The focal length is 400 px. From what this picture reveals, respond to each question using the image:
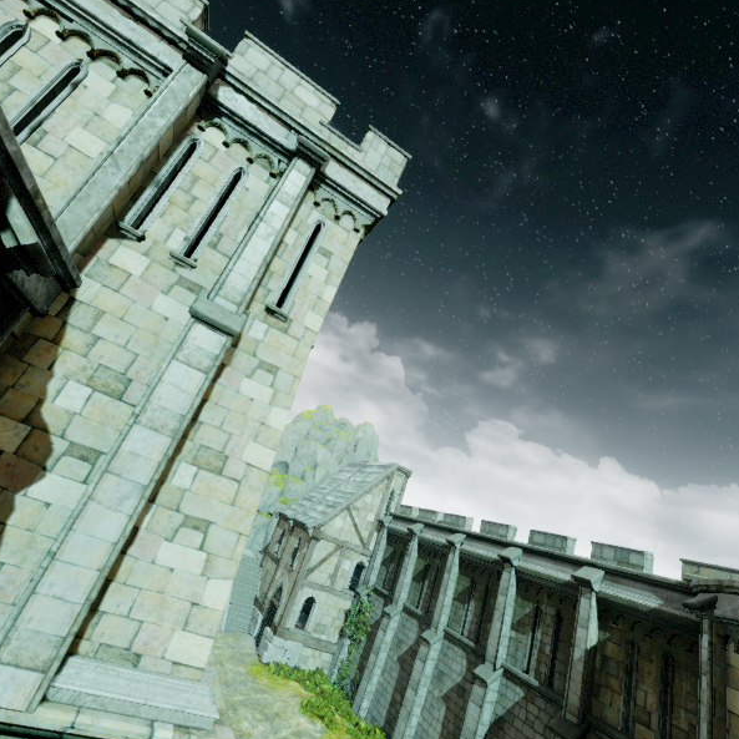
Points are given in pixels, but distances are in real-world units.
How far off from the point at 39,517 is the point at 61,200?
16.7 feet

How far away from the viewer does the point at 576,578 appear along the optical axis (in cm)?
1438

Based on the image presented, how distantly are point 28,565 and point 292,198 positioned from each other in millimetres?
7454

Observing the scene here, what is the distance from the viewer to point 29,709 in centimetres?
457

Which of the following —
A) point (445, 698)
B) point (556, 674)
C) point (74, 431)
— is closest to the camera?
point (74, 431)

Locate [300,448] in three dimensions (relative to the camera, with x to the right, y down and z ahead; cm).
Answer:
(-754, 849, 4335)

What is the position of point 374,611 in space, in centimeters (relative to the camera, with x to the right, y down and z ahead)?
(26, 1450, 2418)

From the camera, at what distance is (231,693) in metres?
18.2

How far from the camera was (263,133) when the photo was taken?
829 centimetres

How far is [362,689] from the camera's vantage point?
20.8 m

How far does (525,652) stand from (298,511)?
1813cm

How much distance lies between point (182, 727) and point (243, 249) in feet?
24.3

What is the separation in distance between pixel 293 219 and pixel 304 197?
67 cm

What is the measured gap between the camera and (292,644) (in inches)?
910

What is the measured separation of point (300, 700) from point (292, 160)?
76.8 ft

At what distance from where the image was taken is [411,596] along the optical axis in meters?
22.2

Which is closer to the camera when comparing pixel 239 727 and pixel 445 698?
pixel 239 727

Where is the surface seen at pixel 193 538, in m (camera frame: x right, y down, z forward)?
(-2.78, 2.66, 6.25)

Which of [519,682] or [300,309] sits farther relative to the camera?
[519,682]

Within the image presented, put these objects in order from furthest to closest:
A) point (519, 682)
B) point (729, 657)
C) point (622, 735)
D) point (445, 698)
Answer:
point (445, 698) → point (519, 682) → point (622, 735) → point (729, 657)

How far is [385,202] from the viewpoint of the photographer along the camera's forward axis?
9411 mm

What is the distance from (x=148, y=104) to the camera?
694 cm

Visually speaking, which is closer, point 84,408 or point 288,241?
point 84,408
